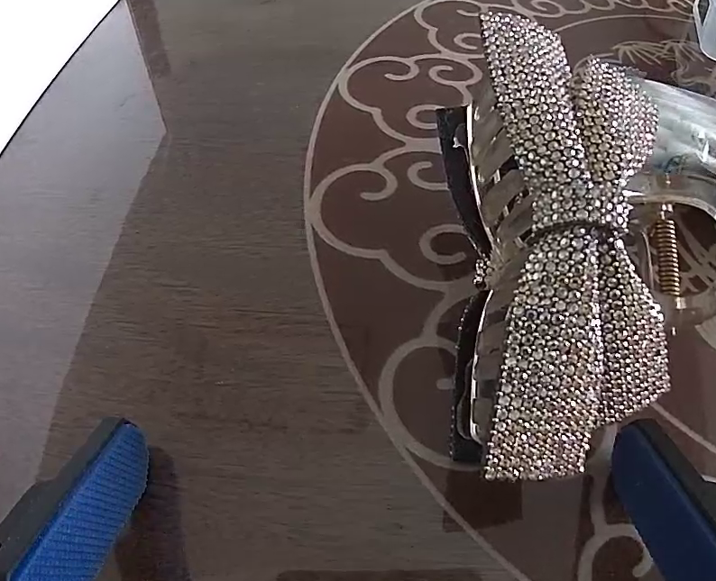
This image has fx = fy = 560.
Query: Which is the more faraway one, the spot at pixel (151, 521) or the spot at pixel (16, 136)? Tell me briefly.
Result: the spot at pixel (16, 136)
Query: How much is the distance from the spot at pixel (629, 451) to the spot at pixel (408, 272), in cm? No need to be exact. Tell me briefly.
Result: They're about 7 centimeters apart.
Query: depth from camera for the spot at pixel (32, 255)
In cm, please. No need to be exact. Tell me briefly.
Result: Roughly 15 centimeters.
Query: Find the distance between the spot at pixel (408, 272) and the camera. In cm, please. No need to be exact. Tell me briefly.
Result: Close to 14 centimeters.
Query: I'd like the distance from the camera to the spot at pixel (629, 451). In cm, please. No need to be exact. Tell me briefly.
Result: 10 centimeters.
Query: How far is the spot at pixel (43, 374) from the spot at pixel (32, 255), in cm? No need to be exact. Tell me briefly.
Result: Straight line: 4 centimeters.
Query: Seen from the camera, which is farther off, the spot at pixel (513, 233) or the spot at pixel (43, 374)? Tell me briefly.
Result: The spot at pixel (43, 374).
